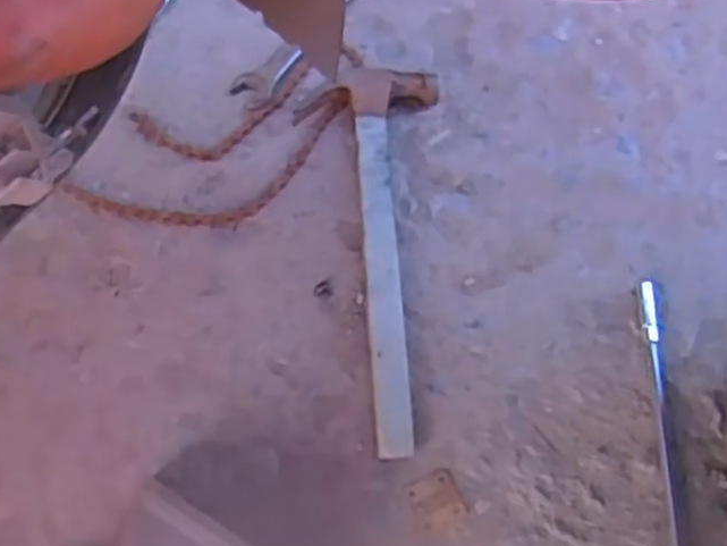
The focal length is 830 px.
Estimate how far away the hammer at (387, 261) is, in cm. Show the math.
Edges: (377, 68), (414, 450)
Actual size across the view ≈ 31.6 cm
Size in pixels = √((414 − 377)² + (450 − 68)²) = 384 px
Distance = focal length × actual size ÷ size in pixels = 830 × 31.6 ÷ 384 = 68.3 cm
